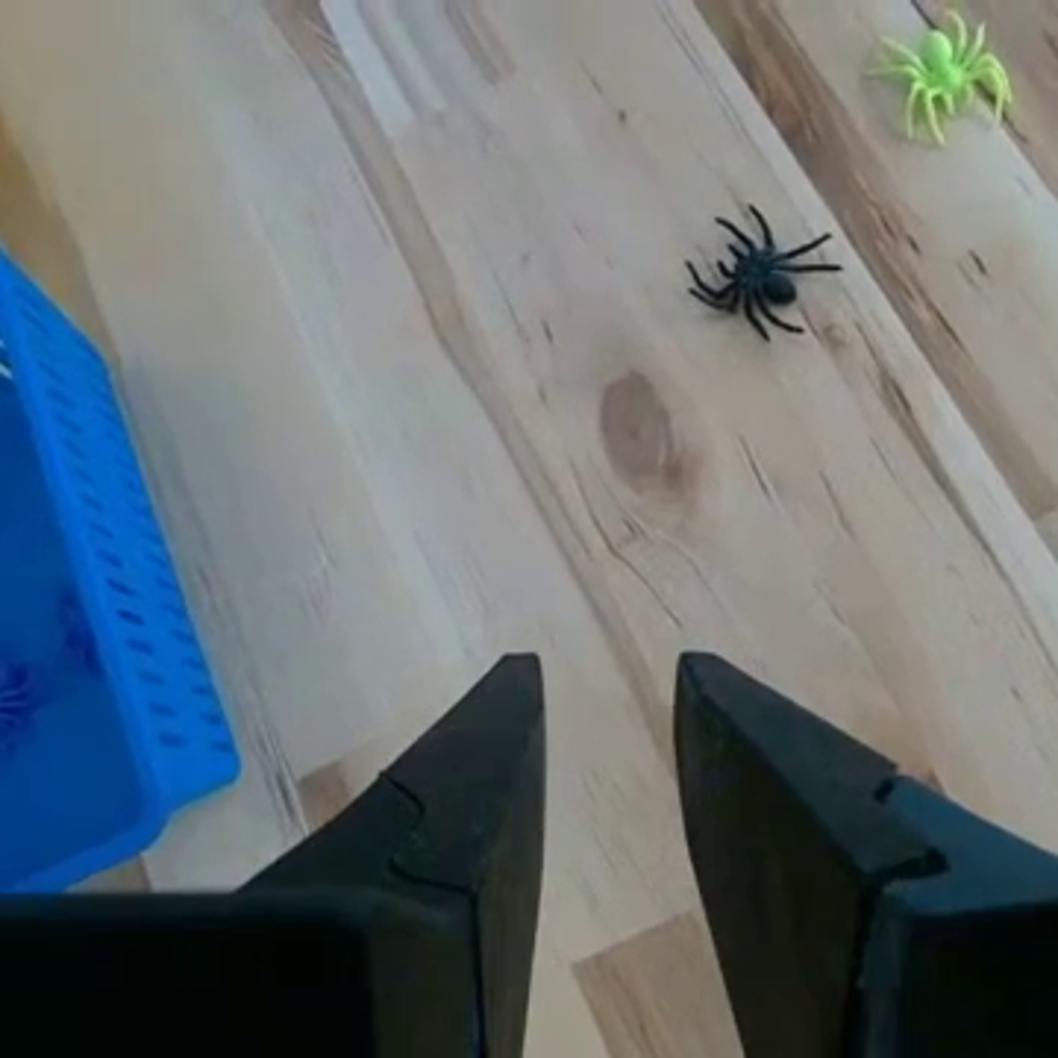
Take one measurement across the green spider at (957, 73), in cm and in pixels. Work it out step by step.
Physical span ≈ 2.3 cm
Opposite edges: (909, 94), (995, 57)
Apparent span = √((995 - 909)² + (94 - 57)²) = 94 px
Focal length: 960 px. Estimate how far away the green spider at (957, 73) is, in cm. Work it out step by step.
Depth = focal length · physical span / apparent span = 960 · 2.3 / 94 = 23.5 cm
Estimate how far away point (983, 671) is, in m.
0.202
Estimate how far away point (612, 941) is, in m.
0.207
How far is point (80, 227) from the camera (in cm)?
27.6
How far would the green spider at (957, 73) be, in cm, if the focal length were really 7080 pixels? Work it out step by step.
Depth = focal length · physical span / apparent span = 7080 · 2.3 / 94 = 173.2 cm
